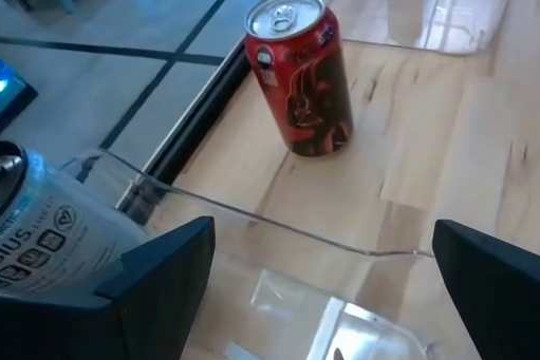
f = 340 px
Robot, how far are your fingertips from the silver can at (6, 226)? I'd put it at 117 millimetres.
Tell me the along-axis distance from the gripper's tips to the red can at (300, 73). The red can at (300, 73): 135 millimetres.
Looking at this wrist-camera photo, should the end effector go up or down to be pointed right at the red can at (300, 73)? The gripper should go up.
